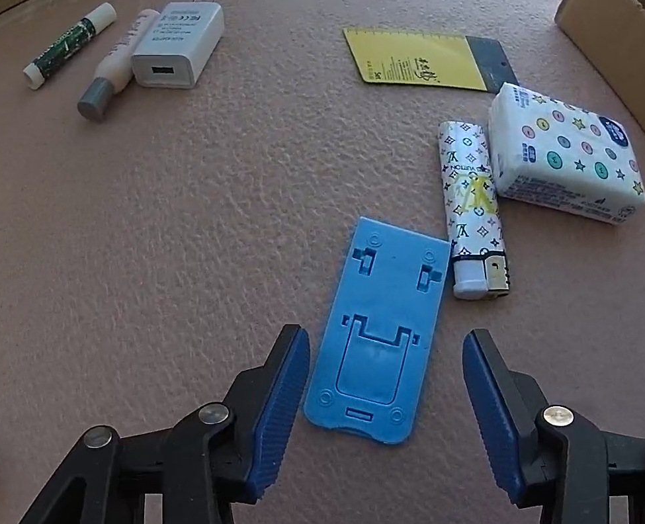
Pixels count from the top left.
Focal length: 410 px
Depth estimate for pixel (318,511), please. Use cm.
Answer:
11.9 cm
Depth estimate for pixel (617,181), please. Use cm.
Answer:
14.1 cm
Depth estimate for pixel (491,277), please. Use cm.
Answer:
14.3 cm
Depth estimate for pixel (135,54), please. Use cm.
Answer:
16.5 cm
